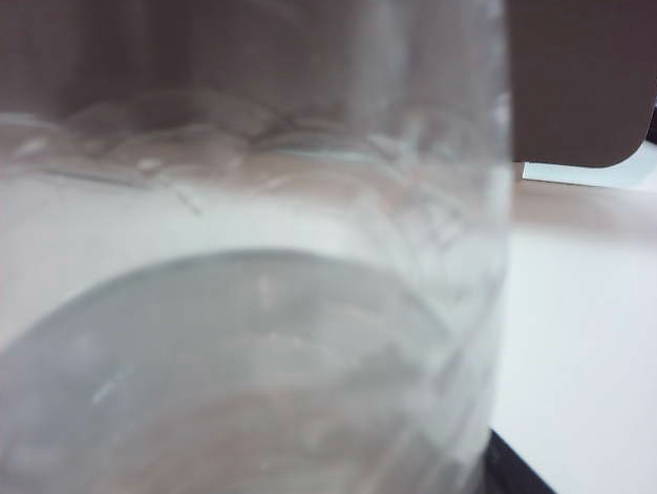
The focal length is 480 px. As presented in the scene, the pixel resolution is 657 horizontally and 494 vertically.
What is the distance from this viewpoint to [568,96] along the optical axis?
38.7 centimetres

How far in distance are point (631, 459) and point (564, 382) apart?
4.4 cm

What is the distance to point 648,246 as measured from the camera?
1.109 ft

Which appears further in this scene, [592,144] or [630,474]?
[592,144]

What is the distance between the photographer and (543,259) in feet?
1.07

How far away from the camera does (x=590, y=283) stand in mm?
300

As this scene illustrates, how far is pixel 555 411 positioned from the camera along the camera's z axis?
21.3 centimetres

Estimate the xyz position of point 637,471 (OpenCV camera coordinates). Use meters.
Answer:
(0.121, 0.087, 0.185)

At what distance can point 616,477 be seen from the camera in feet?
0.60

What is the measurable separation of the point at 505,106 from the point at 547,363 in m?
0.25

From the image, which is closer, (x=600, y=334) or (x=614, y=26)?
(x=600, y=334)

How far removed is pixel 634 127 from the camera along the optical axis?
0.38 m

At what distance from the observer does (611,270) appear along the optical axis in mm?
312

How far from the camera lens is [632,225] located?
36.7cm

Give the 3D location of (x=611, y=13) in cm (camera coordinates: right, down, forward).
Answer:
(20.7, -17.1, 34.7)

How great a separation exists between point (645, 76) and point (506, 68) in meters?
0.10

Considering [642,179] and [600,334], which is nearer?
[600,334]

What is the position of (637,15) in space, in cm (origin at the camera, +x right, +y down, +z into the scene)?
(22.4, -16.8, 34.2)

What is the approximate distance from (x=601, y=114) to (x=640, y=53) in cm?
5.1

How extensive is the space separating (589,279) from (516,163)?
0.566 feet

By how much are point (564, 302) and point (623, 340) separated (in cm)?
3.9

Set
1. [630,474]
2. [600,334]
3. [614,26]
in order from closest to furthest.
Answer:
[630,474]
[600,334]
[614,26]

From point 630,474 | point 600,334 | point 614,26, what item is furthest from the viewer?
point 614,26
